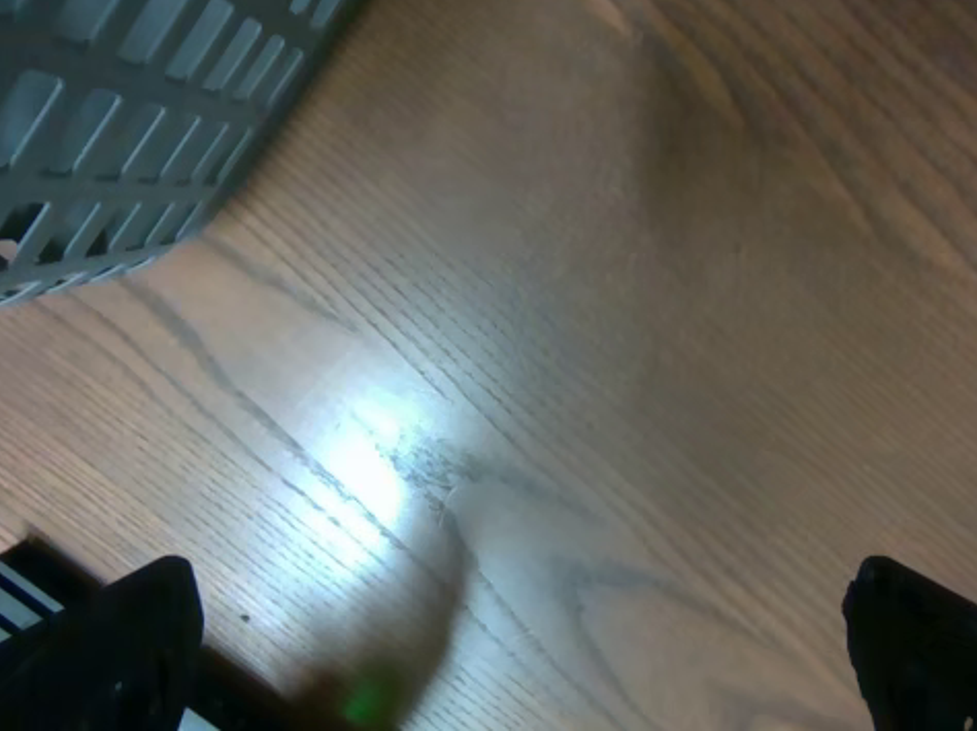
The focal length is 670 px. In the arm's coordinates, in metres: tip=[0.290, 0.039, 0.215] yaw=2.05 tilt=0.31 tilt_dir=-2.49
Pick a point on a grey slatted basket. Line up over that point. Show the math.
Grey slatted basket: pixel (60, 134)
Where the gripper would land: (540, 361)
Offset right in the picture ≈ -0.120 m
Offset up in the picture ≈ 0.078 m
Picture right, in the arm's axes = (cos(yaw), sin(yaw)) = (cos(2.05), sin(2.05)) = (-0.461, 0.887)
Picture up, in the arm's axes = (-sin(yaw), cos(yaw)) = (-0.887, -0.461)
Move = offset right · picture right + offset up · picture up = -0.120 · (-0.461, 0.887) + 0.078 · (-0.887, -0.461) = (-0.014, -0.142) m
Goal = tip + move = (0.290, 0.039) + (-0.014, -0.142) = (0.276, -0.103) m
Length of the move = √((-0.014)² + (-0.142)²) = 0.143 m
Lined up before the move (within 0.02 m)? 0.143 ≥ 0.02, so no
